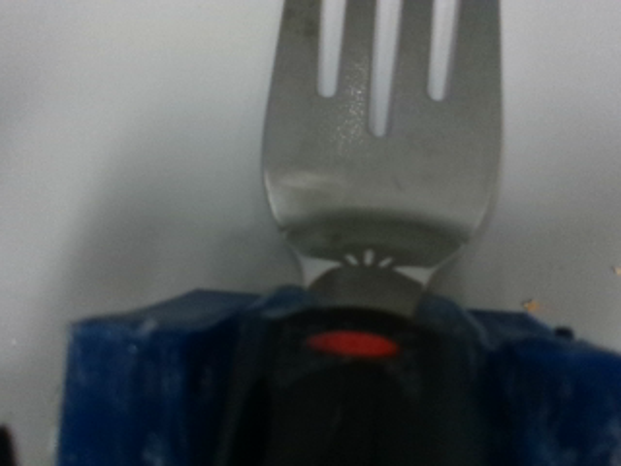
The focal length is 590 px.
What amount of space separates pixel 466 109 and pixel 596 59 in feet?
0.094

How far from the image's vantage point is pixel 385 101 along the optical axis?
107 millimetres

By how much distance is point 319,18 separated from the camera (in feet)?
0.368

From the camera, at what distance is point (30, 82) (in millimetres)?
119

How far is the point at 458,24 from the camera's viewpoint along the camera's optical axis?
0.111 m

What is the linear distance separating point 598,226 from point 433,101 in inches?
1.42

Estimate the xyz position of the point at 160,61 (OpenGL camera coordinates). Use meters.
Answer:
(-0.032, 0.034, -0.119)

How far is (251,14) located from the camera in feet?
0.397

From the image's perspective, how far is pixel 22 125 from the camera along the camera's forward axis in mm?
116

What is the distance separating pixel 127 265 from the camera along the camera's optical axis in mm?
106

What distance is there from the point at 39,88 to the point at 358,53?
0.208ft

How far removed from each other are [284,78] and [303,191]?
0.073 feet

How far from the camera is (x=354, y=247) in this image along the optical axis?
102 millimetres

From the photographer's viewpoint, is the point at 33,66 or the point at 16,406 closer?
the point at 16,406

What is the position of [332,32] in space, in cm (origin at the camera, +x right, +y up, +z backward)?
(0.2, 3.7, -11.1)

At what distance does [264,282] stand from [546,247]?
0.049 m

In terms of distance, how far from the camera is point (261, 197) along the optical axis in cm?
10.8

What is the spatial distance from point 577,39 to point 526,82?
0.046ft

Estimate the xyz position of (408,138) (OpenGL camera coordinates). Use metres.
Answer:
(0.016, 0.017, -0.106)
